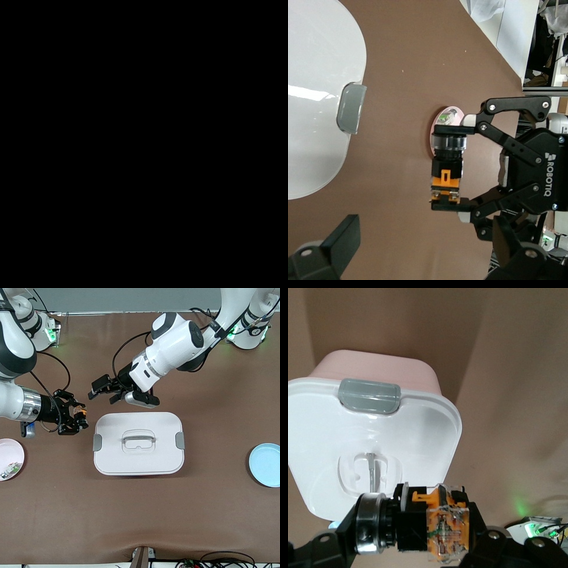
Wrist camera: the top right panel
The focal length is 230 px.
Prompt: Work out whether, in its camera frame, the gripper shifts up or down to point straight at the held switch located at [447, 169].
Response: up

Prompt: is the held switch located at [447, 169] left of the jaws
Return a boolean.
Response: false

